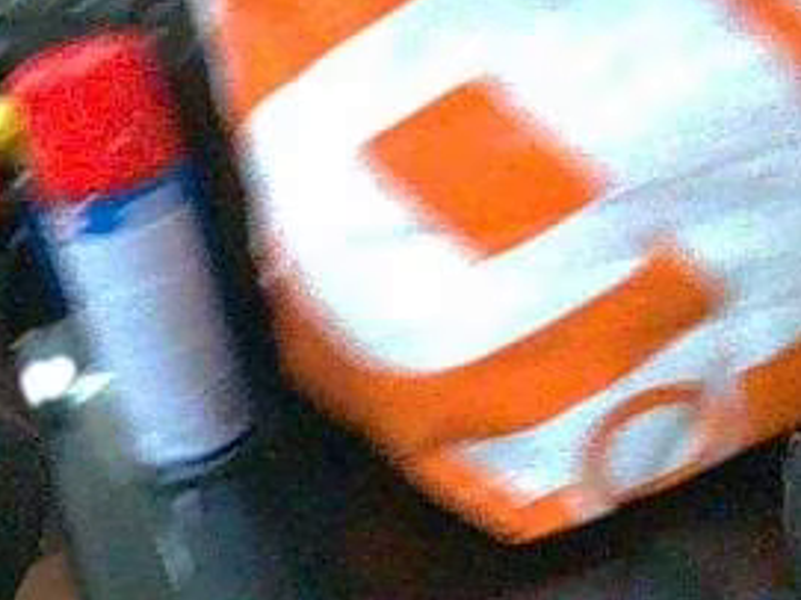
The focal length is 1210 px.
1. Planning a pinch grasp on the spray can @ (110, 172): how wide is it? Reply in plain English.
roughly 0.064 meters
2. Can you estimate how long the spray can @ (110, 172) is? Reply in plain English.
0.204 meters end to end.
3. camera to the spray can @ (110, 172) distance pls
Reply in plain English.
Close to 0.497 meters.
